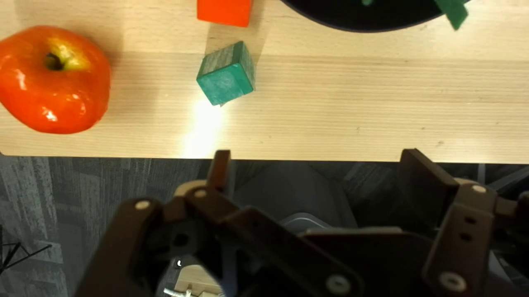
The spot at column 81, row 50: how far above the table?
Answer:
about 3.6 cm
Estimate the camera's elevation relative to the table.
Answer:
about 24.6 cm
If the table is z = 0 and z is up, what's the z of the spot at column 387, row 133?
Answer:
about 0.0 cm
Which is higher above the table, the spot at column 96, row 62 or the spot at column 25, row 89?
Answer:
the spot at column 25, row 89
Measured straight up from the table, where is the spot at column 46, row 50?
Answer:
about 4.6 cm
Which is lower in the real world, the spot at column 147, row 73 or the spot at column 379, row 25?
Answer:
the spot at column 147, row 73
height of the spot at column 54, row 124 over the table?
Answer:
about 7.0 cm
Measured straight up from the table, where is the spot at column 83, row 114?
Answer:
about 6.3 cm
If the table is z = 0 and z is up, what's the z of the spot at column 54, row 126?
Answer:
about 7.0 cm
